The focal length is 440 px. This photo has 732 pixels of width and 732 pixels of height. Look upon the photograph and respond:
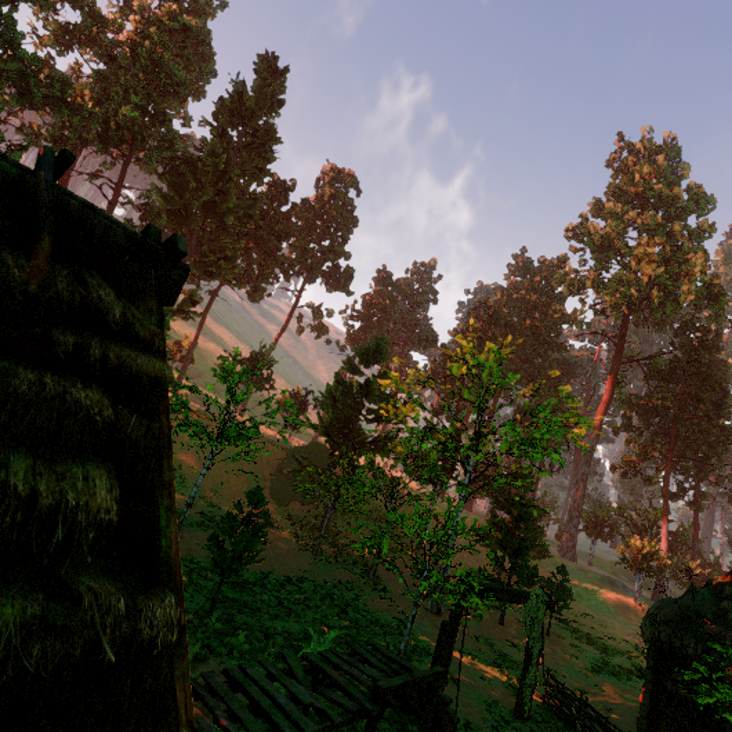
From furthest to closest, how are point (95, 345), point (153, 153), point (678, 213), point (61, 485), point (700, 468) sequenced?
point (678, 213) > point (700, 468) > point (153, 153) > point (95, 345) > point (61, 485)

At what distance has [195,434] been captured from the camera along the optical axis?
20205mm

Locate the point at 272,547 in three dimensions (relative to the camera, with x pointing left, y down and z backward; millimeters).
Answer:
(4731, 9288, -23877)

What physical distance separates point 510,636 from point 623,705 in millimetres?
5643

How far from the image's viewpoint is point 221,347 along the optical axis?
2777 inches

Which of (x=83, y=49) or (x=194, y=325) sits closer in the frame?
(x=83, y=49)

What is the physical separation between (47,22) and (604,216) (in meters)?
62.1

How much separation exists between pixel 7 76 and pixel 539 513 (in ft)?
159

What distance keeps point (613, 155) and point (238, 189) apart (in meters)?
49.1

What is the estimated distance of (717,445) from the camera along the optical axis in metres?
45.0

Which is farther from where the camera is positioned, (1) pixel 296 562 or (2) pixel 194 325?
(2) pixel 194 325

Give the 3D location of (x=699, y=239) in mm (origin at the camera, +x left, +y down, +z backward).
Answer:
(-38366, -14591, -47638)

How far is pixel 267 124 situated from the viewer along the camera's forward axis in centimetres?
4006

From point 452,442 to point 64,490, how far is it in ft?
67.2

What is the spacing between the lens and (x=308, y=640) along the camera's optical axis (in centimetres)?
1343

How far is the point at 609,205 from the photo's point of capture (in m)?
49.6

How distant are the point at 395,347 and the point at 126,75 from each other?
145ft

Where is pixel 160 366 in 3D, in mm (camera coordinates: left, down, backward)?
(1888, -12, -4235)

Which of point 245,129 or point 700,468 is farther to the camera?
point 700,468

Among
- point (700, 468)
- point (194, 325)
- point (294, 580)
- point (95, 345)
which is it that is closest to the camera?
point (95, 345)

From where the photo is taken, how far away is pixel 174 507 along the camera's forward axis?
12.3 feet

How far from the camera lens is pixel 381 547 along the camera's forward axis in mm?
13371

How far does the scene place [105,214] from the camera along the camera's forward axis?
16.4ft
